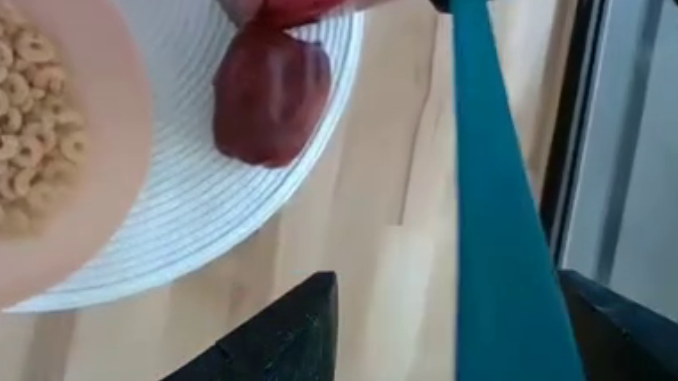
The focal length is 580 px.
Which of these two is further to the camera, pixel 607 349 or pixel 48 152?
pixel 48 152

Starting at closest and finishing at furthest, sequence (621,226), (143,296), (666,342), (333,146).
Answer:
(666,342) → (143,296) → (333,146) → (621,226)

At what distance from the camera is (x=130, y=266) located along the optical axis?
1.095 ft

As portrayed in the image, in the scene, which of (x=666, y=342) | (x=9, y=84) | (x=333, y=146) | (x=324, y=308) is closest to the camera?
(x=666, y=342)

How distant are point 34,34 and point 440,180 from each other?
26.2 cm

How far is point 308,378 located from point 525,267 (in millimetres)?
35

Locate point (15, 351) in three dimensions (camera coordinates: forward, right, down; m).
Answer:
(0.314, -0.165, 0.083)

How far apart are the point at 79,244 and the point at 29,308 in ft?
0.18

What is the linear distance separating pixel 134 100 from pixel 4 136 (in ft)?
0.20

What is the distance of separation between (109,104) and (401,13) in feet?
0.68

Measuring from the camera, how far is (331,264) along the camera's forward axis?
386 mm

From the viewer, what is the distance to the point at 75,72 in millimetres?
306

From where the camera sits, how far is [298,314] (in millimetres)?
86

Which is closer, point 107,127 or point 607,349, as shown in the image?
point 607,349

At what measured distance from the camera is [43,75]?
30.0 cm

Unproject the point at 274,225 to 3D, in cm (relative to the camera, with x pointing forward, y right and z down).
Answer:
(37.0, -3.9, 2.2)

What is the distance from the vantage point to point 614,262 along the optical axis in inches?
66.55

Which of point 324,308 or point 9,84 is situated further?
point 9,84

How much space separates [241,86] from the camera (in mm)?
307

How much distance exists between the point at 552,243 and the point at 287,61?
268 mm

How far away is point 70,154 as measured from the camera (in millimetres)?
308

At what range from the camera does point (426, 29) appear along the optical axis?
41.6 centimetres

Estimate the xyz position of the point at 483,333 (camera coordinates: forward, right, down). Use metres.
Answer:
(0.080, 0.021, 0.020)
